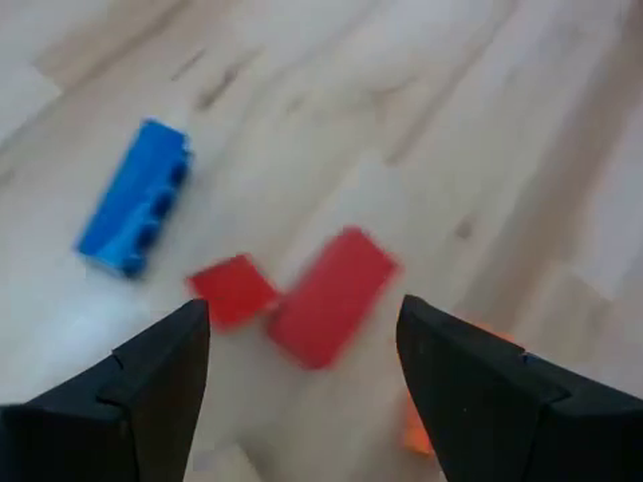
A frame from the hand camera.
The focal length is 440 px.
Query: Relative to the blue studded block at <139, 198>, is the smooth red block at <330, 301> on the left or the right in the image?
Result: right
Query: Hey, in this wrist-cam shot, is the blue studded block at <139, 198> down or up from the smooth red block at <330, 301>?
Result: up
